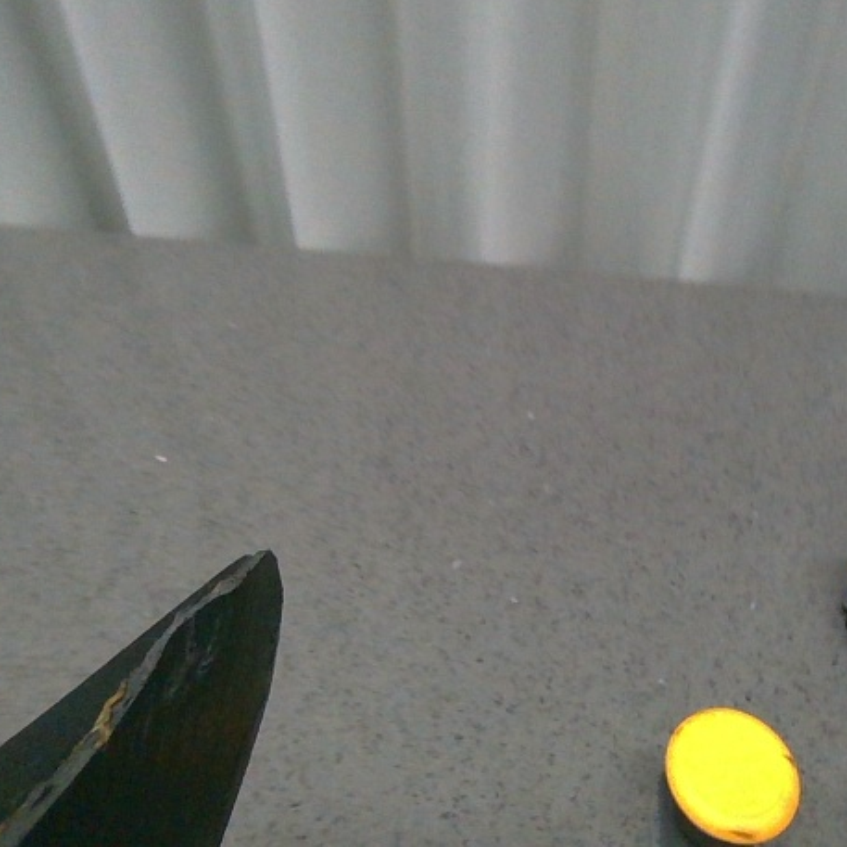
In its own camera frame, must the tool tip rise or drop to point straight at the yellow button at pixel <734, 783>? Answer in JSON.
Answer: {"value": "down"}
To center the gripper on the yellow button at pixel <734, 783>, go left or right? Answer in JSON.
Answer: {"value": "right"}
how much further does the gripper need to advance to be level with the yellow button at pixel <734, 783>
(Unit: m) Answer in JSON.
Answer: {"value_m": 0.051}
